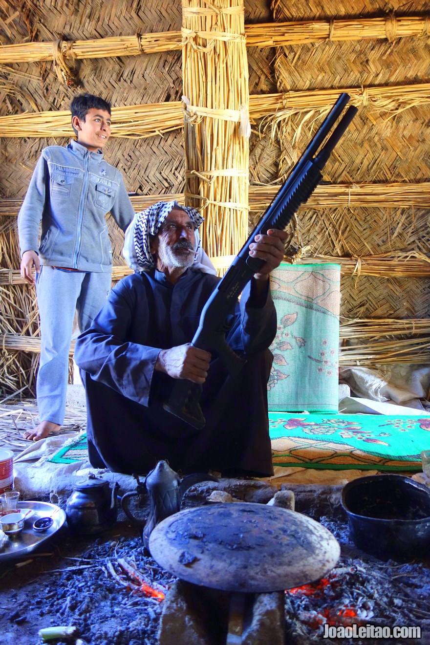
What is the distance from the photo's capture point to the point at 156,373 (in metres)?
1.96

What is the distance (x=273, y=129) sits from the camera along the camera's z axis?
3.79 metres

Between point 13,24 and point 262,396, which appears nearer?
point 262,396

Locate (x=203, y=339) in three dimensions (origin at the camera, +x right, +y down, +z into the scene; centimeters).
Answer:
(-4, 6, 177)

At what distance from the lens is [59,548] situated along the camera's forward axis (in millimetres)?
1745

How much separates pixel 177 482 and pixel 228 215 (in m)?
1.77

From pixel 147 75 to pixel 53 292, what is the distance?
1959mm

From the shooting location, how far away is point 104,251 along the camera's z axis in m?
3.10

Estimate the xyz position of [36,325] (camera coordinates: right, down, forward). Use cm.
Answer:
(-149, 3, 409)

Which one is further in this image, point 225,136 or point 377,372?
point 377,372

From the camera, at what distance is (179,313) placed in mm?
2195

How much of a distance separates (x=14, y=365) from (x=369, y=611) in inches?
141

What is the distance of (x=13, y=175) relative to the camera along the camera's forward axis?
3975 millimetres

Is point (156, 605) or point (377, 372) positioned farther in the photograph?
point (377, 372)

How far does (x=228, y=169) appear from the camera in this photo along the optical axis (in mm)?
2926

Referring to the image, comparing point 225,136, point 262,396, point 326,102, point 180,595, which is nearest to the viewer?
point 180,595

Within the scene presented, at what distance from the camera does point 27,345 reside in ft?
13.4

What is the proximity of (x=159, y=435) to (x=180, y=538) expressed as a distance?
2.99 ft

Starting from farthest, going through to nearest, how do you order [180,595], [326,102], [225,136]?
[326,102], [225,136], [180,595]

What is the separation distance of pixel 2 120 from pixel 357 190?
2848mm

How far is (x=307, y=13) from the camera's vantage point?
12.0ft

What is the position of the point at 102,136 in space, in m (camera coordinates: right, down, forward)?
(-0.71, -1.17, 3.08)

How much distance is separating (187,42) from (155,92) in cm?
96
